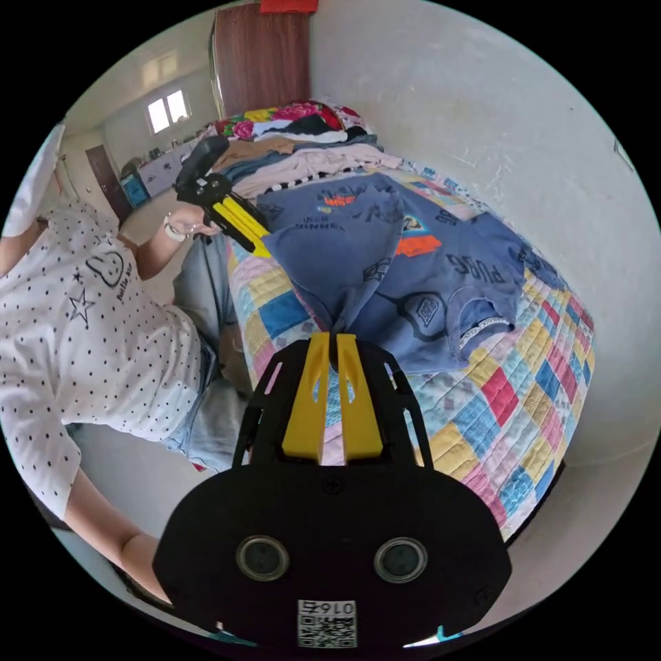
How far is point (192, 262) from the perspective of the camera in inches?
19.00

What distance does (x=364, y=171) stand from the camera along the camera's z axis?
62.4 centimetres

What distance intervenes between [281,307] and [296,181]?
55.8 cm

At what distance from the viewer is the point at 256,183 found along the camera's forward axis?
0.500 metres

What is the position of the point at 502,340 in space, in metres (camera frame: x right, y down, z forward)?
(0.295, 0.009, 0.257)

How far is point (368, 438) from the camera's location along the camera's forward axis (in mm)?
62

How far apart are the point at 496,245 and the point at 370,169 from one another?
608mm

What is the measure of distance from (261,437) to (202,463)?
1.349ft

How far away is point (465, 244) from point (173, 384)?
686 mm

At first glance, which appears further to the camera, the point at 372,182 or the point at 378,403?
the point at 372,182

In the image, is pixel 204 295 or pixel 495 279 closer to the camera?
pixel 495 279

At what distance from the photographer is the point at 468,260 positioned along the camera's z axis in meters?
0.328

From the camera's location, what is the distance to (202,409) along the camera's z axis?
0.334m

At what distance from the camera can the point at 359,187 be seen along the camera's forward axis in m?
0.498

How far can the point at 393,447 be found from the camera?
5.8cm

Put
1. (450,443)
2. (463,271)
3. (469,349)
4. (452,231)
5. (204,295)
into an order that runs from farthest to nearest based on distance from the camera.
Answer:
1. (204,295)
2. (452,231)
3. (463,271)
4. (469,349)
5. (450,443)

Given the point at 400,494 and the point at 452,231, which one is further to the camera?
the point at 452,231

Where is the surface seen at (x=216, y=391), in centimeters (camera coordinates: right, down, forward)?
(-26.3, 12.8, 38.2)

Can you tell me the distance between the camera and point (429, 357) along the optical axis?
0.221 metres

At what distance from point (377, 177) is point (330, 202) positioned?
0.289m

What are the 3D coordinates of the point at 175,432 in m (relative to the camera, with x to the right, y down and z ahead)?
(-0.331, 0.205, 0.296)

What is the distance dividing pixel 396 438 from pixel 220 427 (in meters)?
0.375

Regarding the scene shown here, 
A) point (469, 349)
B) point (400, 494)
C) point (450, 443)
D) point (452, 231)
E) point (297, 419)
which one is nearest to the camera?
point (400, 494)
